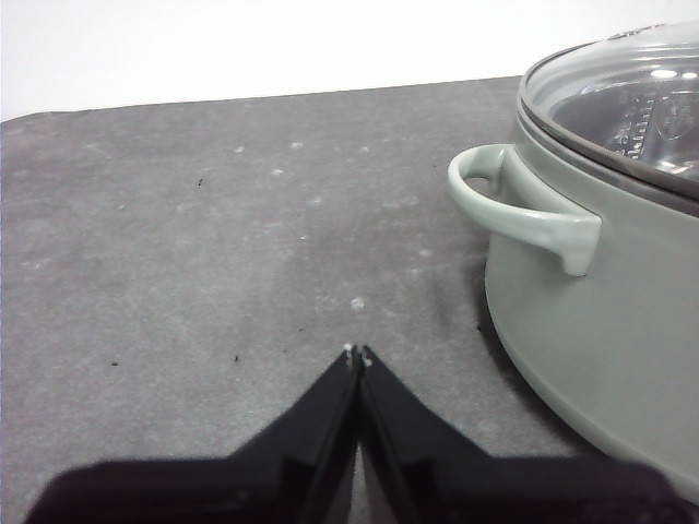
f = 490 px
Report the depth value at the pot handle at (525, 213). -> ~177 mm
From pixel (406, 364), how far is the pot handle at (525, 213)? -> ~140 mm
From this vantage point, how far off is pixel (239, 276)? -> ~370 mm
